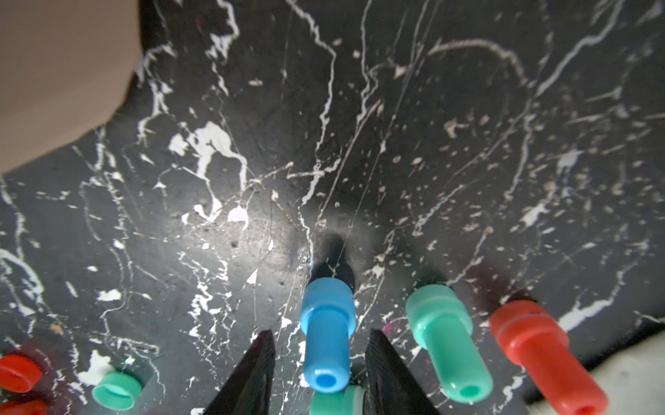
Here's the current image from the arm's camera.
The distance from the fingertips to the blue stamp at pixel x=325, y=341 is 0.3 inches.
